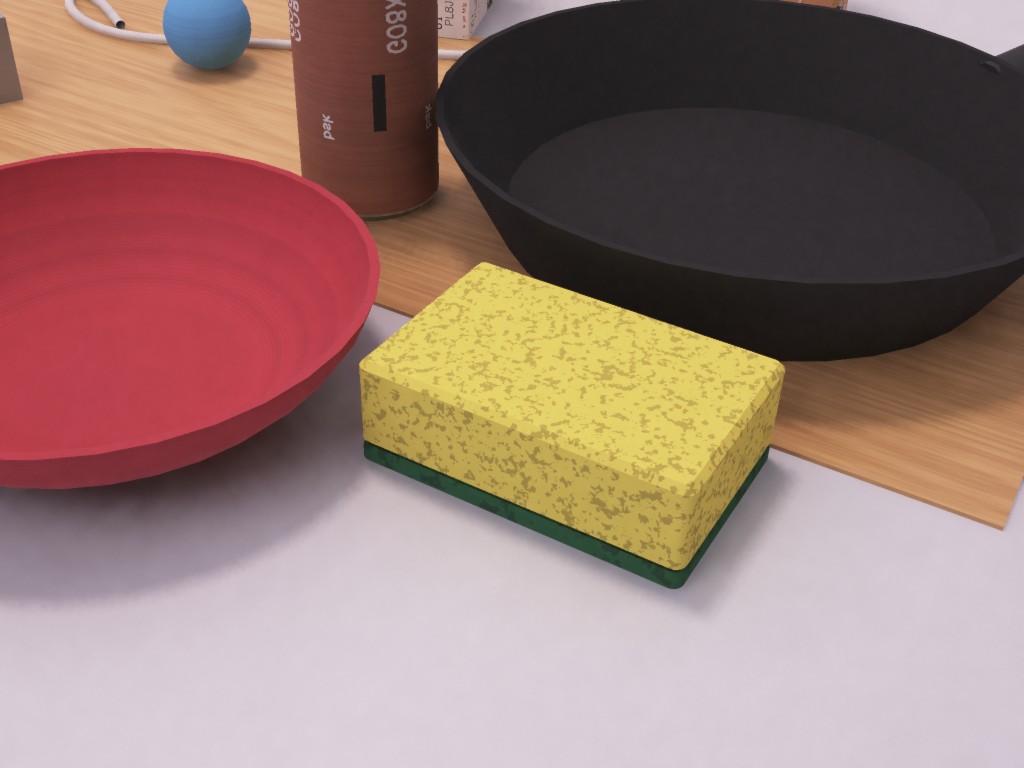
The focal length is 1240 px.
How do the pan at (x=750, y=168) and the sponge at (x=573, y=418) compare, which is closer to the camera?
The sponge, it seems.

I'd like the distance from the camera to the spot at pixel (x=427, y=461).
13.7 inches, roughly.

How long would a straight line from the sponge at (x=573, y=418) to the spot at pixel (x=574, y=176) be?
It's about 7.7 inches.

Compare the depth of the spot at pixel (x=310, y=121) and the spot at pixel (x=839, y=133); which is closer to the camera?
Closer: the spot at pixel (x=310, y=121)

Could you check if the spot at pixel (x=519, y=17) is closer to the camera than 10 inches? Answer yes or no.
no

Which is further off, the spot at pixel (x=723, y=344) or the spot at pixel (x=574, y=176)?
The spot at pixel (x=574, y=176) lies farther out.

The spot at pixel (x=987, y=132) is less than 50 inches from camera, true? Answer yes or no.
yes

